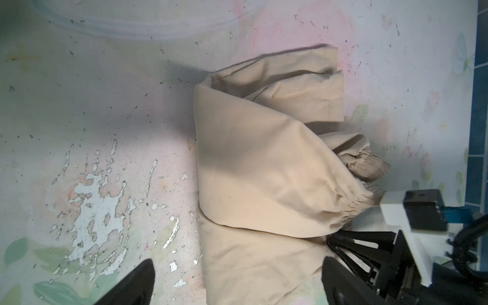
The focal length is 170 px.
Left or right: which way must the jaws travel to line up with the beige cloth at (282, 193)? Looks like right.
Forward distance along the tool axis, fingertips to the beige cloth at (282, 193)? Still 97 mm.
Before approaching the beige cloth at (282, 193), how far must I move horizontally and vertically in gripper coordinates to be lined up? It's 52 mm to the right and 25 mm down.
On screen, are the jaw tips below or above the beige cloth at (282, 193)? In the image, the jaw tips are below the beige cloth at (282, 193).
